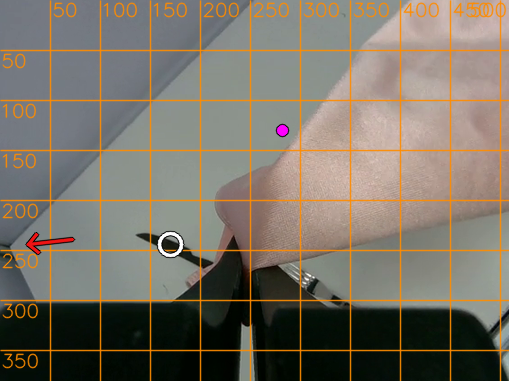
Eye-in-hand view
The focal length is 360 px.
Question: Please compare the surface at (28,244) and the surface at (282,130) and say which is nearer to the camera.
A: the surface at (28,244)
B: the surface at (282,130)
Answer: B

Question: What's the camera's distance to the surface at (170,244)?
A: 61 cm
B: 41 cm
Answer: A

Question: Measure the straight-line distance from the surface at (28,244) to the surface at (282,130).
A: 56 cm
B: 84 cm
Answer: A

